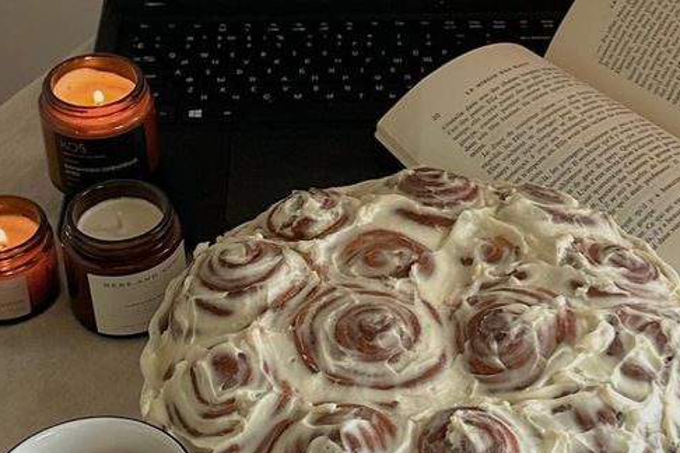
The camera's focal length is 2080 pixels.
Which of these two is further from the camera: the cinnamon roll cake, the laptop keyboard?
laptop keyboard
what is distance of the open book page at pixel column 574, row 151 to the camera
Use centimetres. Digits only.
112.4
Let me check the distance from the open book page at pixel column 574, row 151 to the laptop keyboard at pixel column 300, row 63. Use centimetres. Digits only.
19.1
